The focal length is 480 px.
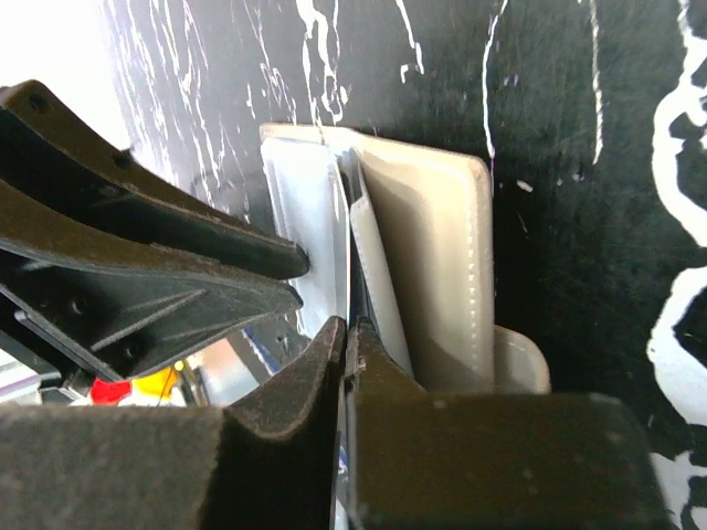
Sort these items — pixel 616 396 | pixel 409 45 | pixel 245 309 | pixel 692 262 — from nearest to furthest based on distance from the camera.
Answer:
pixel 692 262 < pixel 616 396 < pixel 409 45 < pixel 245 309

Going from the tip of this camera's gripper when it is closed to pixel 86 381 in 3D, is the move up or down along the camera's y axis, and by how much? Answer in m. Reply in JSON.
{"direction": "down", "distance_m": 0.028}

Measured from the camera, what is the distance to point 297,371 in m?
0.096

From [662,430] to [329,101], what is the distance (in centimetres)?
14.1

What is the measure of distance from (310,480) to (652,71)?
8.7 cm

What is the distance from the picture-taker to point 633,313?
95 millimetres

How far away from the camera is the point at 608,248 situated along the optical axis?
95mm

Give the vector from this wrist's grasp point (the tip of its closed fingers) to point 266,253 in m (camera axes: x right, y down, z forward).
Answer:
(-0.034, -0.024, 0.051)

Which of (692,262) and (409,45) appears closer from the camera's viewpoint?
(692,262)

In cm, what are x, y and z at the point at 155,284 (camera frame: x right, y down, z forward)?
(-7.3, 0.7, 17.8)

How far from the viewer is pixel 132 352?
0.655ft

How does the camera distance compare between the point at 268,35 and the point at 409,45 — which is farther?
the point at 268,35

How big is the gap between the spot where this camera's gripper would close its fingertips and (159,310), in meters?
0.079

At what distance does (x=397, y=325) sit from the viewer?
12.6 centimetres

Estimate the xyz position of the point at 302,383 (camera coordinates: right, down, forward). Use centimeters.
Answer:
(-1.0, 2.2, 8.9)

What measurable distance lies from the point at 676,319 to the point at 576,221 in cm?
2.7

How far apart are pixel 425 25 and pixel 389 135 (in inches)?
1.39

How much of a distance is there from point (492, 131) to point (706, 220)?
0.050 m

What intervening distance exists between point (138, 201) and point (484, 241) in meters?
0.140

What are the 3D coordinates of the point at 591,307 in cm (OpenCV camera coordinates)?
(5.3, 0.9, 10.3)

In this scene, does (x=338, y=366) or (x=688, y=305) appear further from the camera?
(x=338, y=366)

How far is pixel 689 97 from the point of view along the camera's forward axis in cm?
7.5

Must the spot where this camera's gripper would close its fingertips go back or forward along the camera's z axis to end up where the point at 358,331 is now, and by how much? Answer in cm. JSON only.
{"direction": "back", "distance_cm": 2.3}

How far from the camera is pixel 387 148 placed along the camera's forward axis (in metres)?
0.132

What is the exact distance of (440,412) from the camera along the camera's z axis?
0.109 ft

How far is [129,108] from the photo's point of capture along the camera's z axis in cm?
58.1

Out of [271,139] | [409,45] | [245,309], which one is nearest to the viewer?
[409,45]
